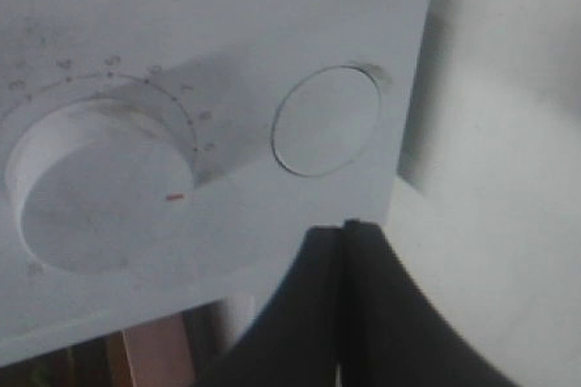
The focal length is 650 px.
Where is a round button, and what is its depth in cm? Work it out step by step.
Location: (327, 118)
Edge pixels: (282, 166), (370, 77)
Span in pixels = sqrt((370 - 282)**2 + (166 - 77)**2) = 125 px
Real span ~ 3.5 cm
Distance from the camera = focal length * real span / span in pixels = 650 * 3.5 / 125 = 18.2 cm
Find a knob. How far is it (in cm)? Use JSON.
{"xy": [99, 188], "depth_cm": 13.6}
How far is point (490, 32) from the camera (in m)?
0.186
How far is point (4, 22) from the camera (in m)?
0.128
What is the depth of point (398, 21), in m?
0.177
